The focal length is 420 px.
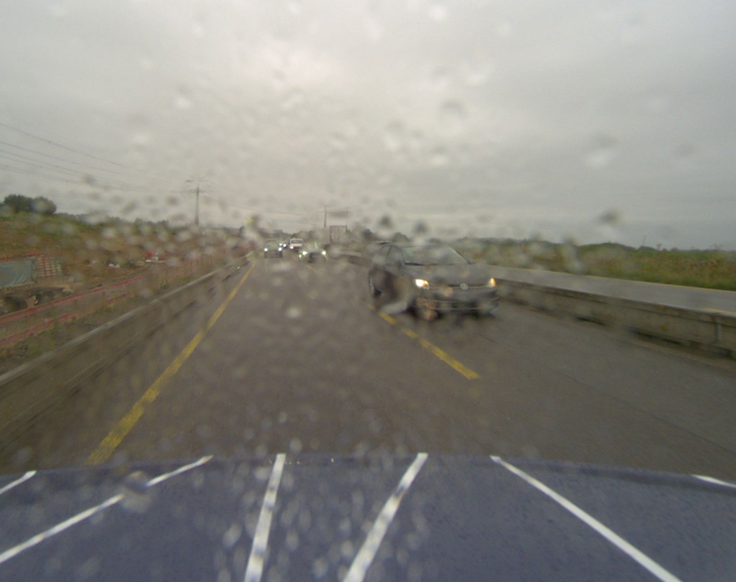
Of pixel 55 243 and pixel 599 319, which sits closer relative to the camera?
pixel 599 319

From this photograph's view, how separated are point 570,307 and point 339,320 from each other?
4.32m

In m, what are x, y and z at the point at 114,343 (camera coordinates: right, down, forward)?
(-3.34, 0.73, 5.02)

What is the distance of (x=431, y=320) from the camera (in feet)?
29.1

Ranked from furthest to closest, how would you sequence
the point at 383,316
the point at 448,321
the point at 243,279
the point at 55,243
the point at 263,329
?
the point at 55,243 > the point at 243,279 > the point at 383,316 > the point at 448,321 > the point at 263,329

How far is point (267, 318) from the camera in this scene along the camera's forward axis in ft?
29.1

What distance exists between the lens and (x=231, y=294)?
12.7 meters

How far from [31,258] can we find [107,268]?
10897mm

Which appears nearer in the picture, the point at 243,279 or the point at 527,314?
the point at 527,314

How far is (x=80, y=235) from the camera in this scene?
2405 inches

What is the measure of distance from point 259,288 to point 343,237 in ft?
165

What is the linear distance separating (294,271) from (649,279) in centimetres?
1435

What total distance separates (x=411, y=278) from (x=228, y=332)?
165 inches

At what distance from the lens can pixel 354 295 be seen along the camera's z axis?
40.9 ft

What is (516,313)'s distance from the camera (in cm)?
989

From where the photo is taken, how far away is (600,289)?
14.7 metres

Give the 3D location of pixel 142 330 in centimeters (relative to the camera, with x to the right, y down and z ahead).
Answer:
(-363, 66, 621)

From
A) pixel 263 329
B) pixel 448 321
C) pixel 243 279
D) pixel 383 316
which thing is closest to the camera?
pixel 263 329

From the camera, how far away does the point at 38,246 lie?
157 feet

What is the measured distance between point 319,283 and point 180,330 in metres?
8.62

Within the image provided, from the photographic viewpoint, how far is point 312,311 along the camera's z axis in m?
9.88

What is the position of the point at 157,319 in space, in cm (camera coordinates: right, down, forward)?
(-379, 54, 694)
